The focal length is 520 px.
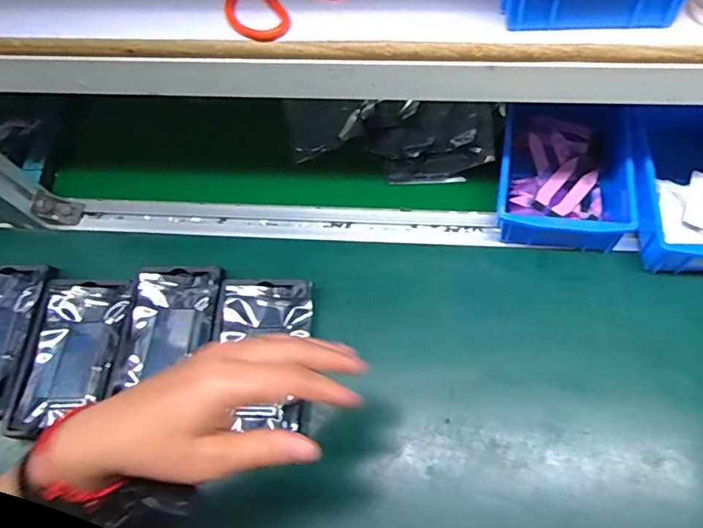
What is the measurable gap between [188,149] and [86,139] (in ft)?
0.41

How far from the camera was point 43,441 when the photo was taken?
0.32 meters

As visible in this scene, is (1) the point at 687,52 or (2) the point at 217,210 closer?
(1) the point at 687,52

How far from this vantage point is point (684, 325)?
48.8 centimetres

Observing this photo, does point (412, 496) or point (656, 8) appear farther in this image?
point (412, 496)

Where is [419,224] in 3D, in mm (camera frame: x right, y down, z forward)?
(78, -44, 578)

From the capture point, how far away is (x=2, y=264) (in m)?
0.63

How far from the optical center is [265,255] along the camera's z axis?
23.84 inches

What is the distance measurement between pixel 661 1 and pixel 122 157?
641mm

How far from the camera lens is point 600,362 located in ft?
1.58

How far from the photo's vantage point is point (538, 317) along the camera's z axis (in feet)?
1.67

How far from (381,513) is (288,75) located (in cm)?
37.6

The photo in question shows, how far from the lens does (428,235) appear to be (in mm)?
573

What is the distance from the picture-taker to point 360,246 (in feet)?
1.92

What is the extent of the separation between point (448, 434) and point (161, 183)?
1.466ft

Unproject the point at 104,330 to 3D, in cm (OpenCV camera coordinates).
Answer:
(-24.6, 6.7, 56.5)

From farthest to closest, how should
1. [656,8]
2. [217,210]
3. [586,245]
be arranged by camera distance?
[217,210], [586,245], [656,8]

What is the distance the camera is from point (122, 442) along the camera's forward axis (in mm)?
292

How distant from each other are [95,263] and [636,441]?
60.1cm

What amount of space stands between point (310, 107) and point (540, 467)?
0.49m

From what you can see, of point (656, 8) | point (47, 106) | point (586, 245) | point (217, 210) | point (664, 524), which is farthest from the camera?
point (47, 106)

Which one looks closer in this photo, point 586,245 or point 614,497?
point 614,497

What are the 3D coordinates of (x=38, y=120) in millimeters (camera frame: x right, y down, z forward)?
(-376, -176, 697)
